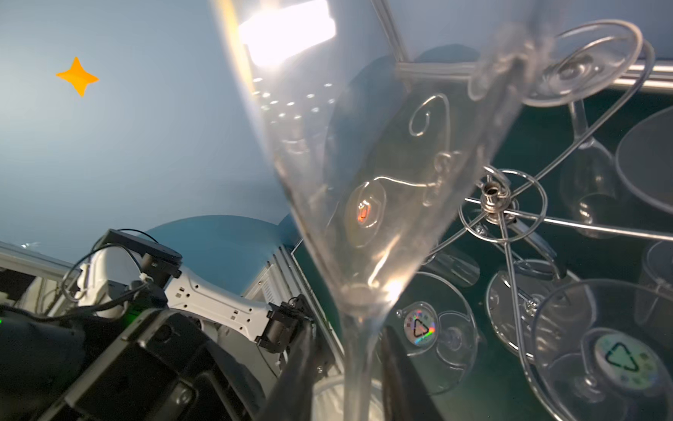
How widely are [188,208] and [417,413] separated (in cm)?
76.8

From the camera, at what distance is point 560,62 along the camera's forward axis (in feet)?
0.59

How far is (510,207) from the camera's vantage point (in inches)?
8.05

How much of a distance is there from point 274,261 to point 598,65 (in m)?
0.86

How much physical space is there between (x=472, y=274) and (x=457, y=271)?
0.091 feet

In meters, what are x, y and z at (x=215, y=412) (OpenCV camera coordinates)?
(-0.057, 0.089, 0.129)

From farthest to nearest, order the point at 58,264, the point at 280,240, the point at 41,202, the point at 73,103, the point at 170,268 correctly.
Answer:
the point at 280,240
the point at 58,264
the point at 41,202
the point at 73,103
the point at 170,268

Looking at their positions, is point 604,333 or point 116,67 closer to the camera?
point 604,333

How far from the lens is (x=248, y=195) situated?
76.7 cm

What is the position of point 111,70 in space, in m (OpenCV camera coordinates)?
(-0.458, -0.267, 0.516)

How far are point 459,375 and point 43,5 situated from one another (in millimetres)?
781

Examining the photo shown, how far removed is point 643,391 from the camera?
0.11m

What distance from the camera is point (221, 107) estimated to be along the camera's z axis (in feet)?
2.08

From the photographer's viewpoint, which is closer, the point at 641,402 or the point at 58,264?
the point at 641,402

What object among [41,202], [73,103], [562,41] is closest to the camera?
[562,41]

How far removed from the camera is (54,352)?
0.16m

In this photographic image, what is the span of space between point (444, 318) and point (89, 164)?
2.452 feet

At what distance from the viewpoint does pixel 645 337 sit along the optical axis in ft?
0.39

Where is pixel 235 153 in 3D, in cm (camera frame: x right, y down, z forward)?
(-27.3, -14.9, 69.8)

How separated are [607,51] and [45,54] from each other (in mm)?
800

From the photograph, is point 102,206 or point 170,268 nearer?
point 170,268

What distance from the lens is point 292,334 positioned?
22.00 inches

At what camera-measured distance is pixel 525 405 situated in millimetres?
368
